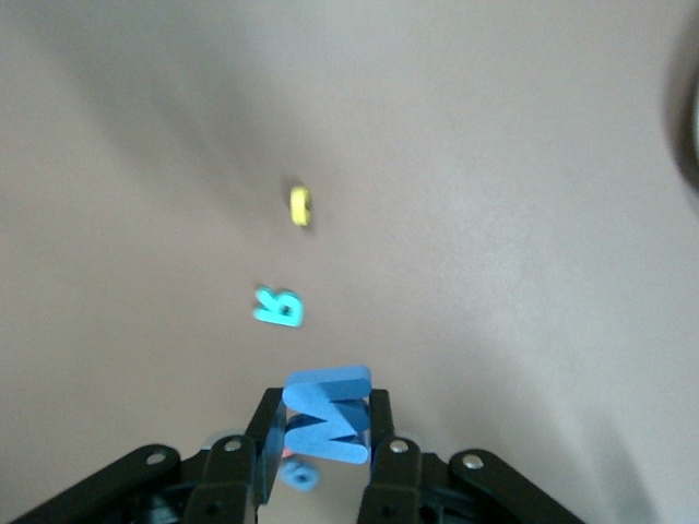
camera-to-point (570, 194) distance: 29.6 cm
point (52, 185) distance from lens: 30.6 cm
point (551, 478) z-depth: 37.4 cm
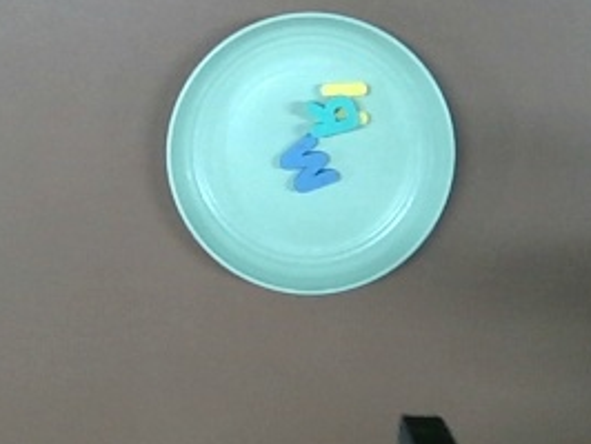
camera-to-point (98, 338) distance: 66.1 cm
point (492, 416) distance from lens: 67.7 cm
point (174, 36) z-depth: 60.8 cm
